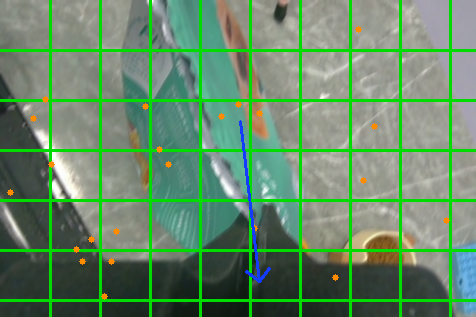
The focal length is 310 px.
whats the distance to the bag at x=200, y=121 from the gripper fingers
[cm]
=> Estimated at 4.9 cm.
